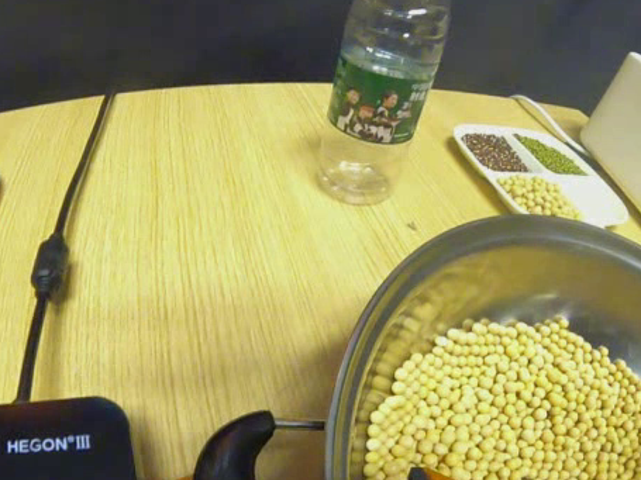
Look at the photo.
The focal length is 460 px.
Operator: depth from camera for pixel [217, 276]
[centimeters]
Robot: 25.1
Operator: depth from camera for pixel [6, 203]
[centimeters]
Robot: 27.2
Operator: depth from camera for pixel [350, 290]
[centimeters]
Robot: 25.9
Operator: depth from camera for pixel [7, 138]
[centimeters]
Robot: 33.8
